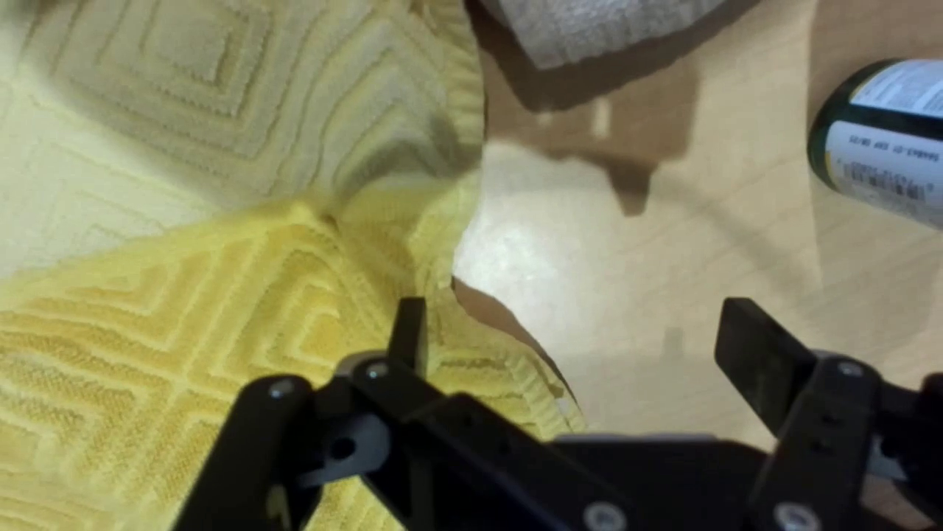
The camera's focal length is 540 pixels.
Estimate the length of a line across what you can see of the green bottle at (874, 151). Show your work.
Actual size: about 5.0 cm
Edges: (874, 63), (874, 206)
Size in the image = 206 - 63 = 143 px
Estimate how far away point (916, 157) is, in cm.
15.8
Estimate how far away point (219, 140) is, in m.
0.166
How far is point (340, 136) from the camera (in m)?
0.168
